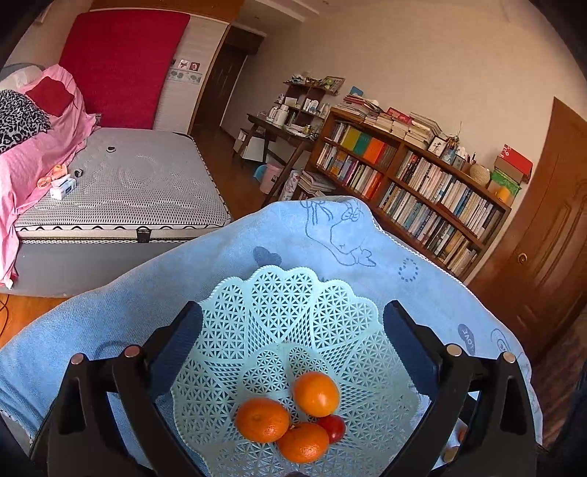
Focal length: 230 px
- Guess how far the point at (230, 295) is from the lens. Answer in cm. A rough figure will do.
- 18 cm
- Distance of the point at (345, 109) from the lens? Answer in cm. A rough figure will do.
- 165 cm
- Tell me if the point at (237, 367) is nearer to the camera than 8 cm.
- no
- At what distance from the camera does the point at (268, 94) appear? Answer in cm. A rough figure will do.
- 321 cm
